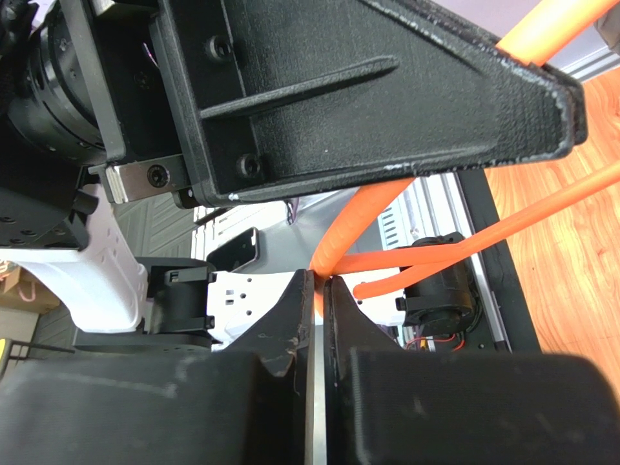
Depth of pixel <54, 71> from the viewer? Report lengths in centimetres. ~13.6 cm
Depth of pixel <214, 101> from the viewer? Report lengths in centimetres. ~10.5 cm
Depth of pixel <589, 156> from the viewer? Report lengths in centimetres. ~47.6 cm
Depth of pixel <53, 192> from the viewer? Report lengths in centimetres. ~19.7 cm
